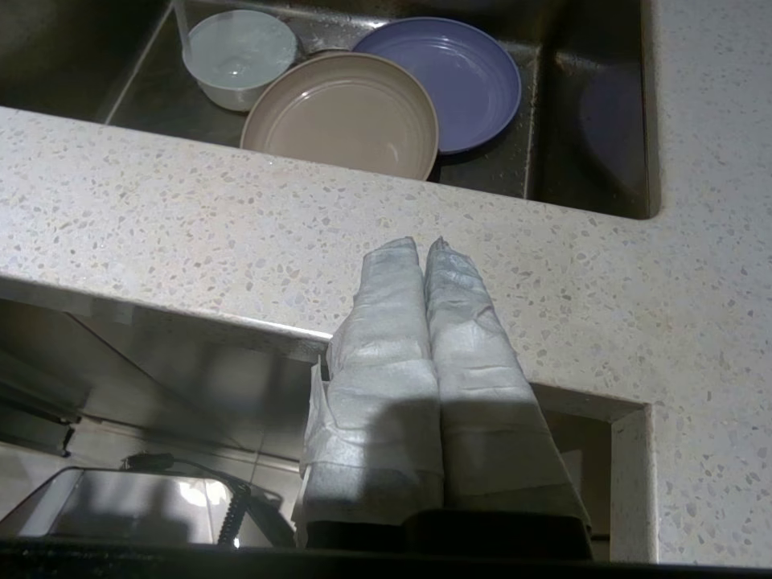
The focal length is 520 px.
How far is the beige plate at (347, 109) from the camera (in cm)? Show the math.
True span ≈ 18.0 cm
Edges: (263, 94), (437, 125)
Span in the image = sqrt((437 - 263)^2 + (125 - 94)^2) = 177 px
Distance = focal length * true span / span in the image = 520 * 18.0 / 177 = 52.9 cm
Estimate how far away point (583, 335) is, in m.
0.24
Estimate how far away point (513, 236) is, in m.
0.26
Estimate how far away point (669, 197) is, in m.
0.27
